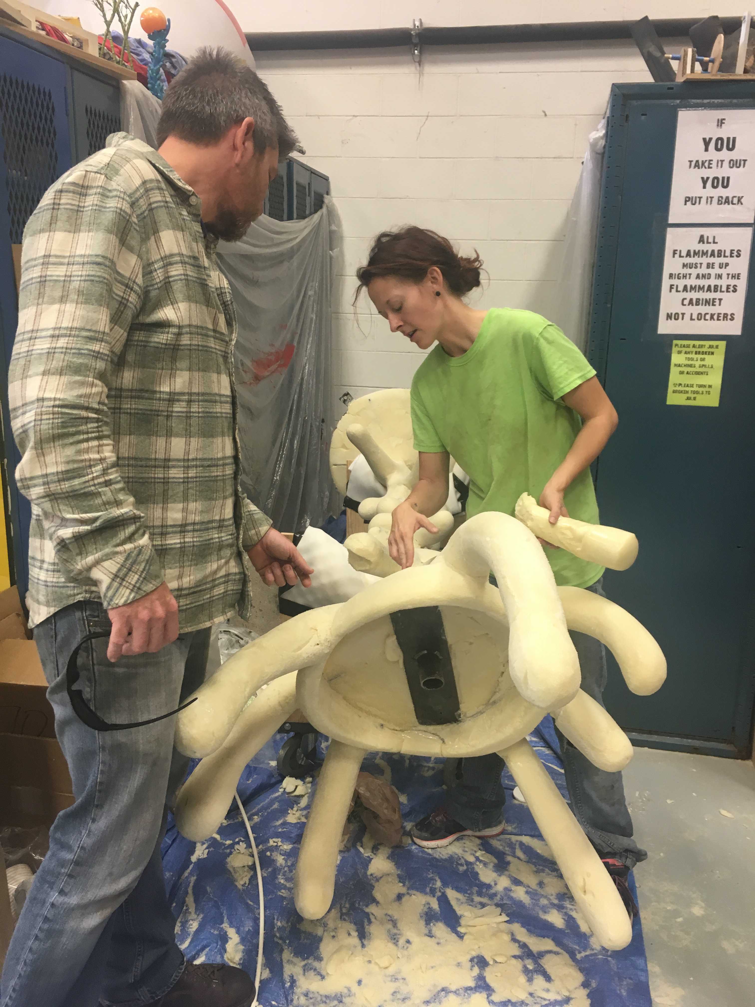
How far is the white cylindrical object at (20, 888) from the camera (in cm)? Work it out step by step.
Edges: (10, 866), (16, 920)
Real size ≈ 11.2 cm
Size in pixels = √((16 - 10)² + (920 - 866)²) = 54 px
Focal length ≈ 680 px
Depth = focal length · real size / size in pixels = 680 · 11.2 / 54 = 141.0 cm
